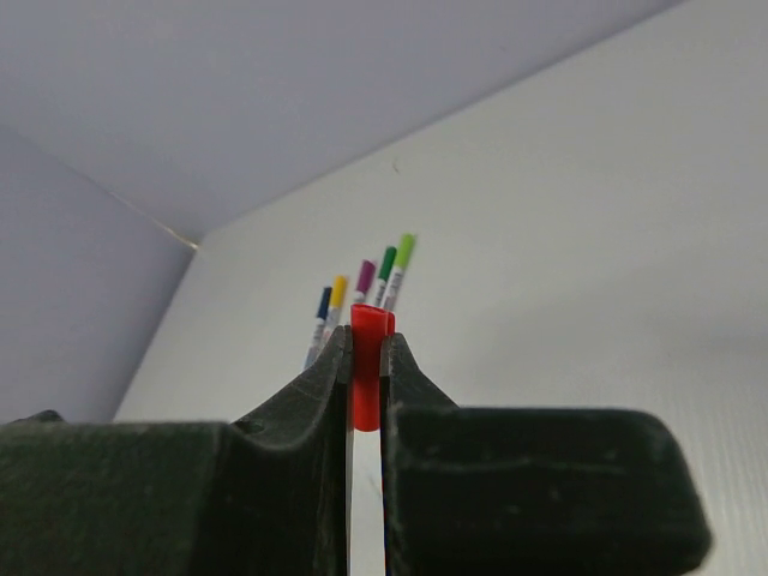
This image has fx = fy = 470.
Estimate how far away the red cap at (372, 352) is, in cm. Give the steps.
Real size: about 4.0 cm
Edges: (372, 305), (372, 430)
Size in the image = 430 - 305 = 125 px
Depth = focal length * real size / size in the image = 470 * 4.0 / 125 = 15.0 cm
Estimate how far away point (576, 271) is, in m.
0.365
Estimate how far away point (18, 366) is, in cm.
68.7
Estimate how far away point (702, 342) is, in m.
0.283
